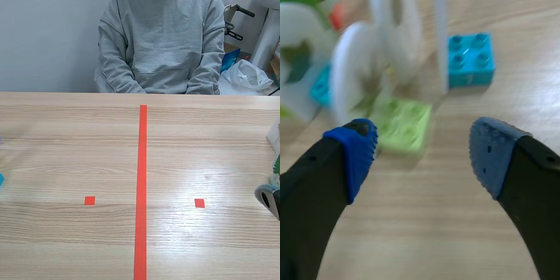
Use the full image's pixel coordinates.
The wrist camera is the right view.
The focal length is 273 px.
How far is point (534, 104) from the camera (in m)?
0.183
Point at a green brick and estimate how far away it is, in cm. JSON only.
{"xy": [400, 126], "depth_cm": 17.2}
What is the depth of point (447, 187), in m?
0.173
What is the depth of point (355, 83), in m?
0.150
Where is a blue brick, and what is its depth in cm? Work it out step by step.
Position in the image: (472, 59)
Opposite edges: (468, 35), (472, 86)
Apparent size = √((472 - 468)² + (86 - 35)²) = 51 px
Physical size ≈ 3.6 cm
Depth = focal length × physical size / apparent size = 273 × 3.6 / 51 = 19.3 cm
